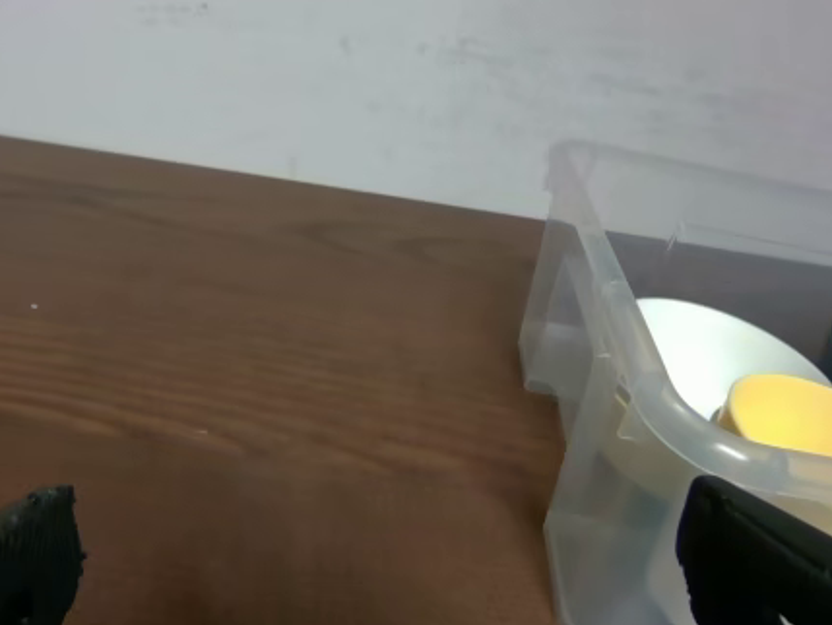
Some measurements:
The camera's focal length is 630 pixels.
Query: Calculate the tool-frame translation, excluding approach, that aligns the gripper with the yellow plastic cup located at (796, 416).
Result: Shift 17.5 cm right and 8.5 cm down.
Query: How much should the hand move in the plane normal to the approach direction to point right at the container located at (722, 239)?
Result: It's 23.6 cm right and 8.0 cm down.
